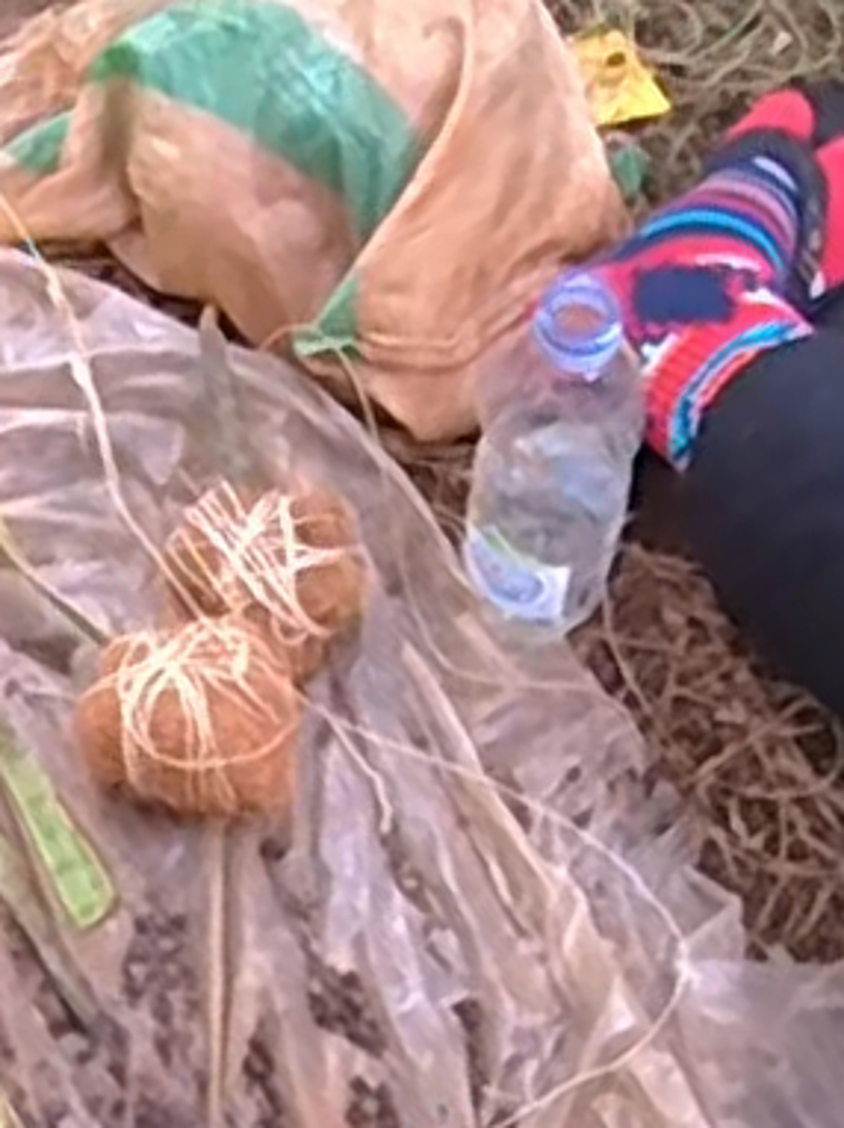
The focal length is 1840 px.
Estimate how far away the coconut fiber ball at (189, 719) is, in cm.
81.1
